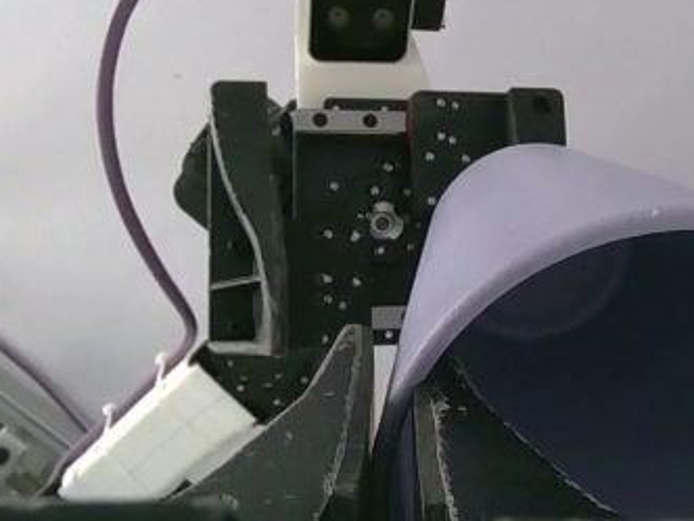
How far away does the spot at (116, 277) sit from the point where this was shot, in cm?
90.5 centimetres

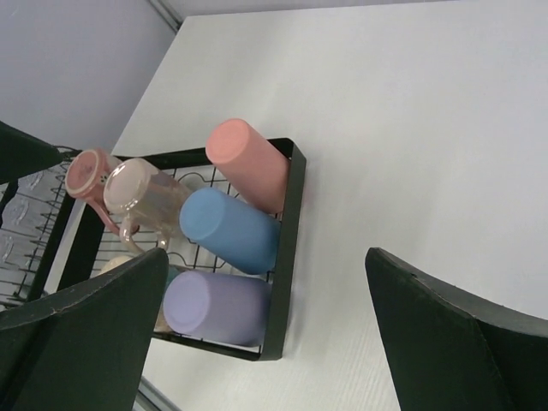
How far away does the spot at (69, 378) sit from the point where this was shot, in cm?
7.7 centimetres

